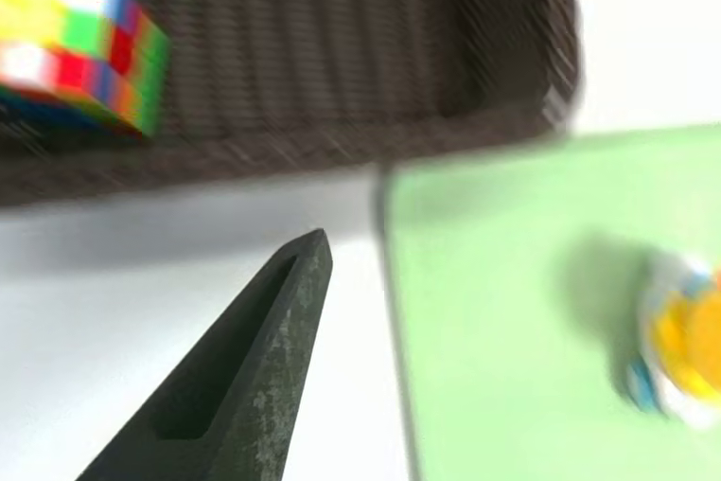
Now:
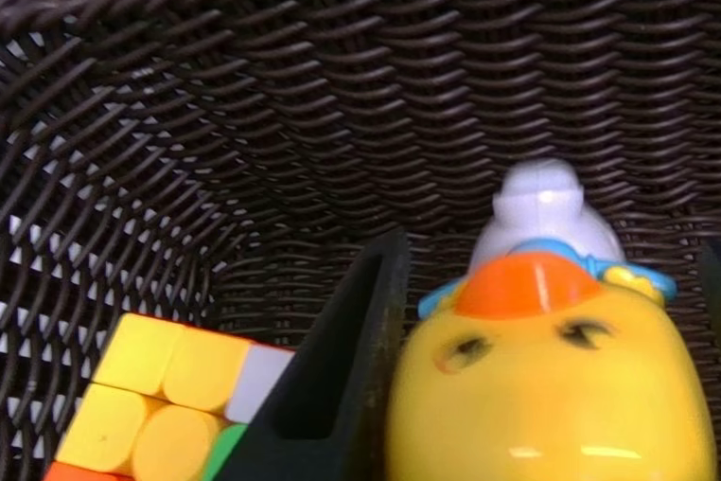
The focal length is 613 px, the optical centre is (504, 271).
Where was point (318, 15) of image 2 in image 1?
out of view
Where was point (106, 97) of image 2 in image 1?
out of view
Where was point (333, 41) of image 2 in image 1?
out of view
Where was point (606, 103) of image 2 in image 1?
out of view
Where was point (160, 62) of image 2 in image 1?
out of view
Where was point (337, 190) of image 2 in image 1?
out of view
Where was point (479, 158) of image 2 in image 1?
out of view
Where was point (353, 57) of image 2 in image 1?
out of view
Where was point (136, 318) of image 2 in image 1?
out of view
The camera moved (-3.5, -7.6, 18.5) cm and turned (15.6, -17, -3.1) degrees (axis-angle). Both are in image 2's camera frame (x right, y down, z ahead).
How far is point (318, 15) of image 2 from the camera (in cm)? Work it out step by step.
Match in image 1: out of view, so can't triangulate
Estimated depth ≈ 14.9 cm
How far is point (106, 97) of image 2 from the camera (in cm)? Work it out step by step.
Match in image 1: out of view, so can't triangulate
Estimated depth ≈ 16.9 cm
